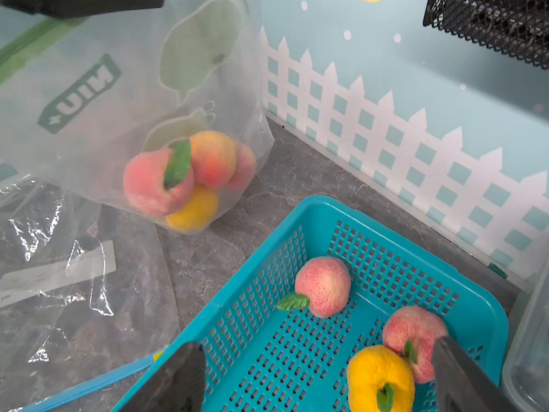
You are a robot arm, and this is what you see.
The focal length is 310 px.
Q: Please find the distance between the zipper and the gripper's fingertips. Report lengths in inches. Round it. Write numbers in words.
A: Nine inches.
